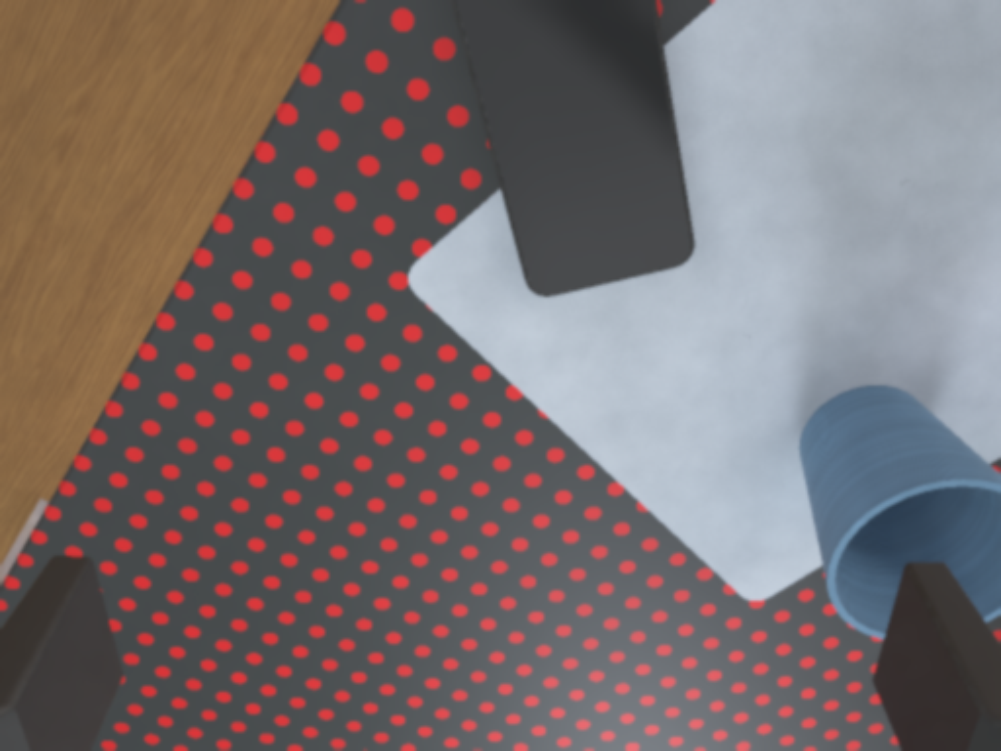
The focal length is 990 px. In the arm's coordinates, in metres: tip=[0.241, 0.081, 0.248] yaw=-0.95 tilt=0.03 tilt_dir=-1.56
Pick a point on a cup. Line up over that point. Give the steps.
Cup: at (878, 468)
Going straight down, the gripper lands at: (482, 71)
Gap right in the image: about 0.153 m
Gap up in the image: about -0.137 m
Image right, in the arm's axes = (cos(yaw), sin(yaw)) = (cos(-0.95), sin(-0.95)) = (0.582, -0.813)
Image up, in the arm's axes = (-sin(yaw), cos(yaw)) = (0.813, 0.582)
Move = gap right * image right + gap up * image up = 0.153 * (0.582, -0.813) + (-0.137) * (0.813, 0.582) = (-0.022, -0.204) m
Goal = tip + move = (0.241, 0.081) + (-0.022, -0.204) = (0.219, -0.123) m
Length of the move = sqrt((-0.022)^2 + (-0.204)^2) = 0.205 m
Lined up to begin with (within 0.02 m)? 0.205 >= 0.02, so no
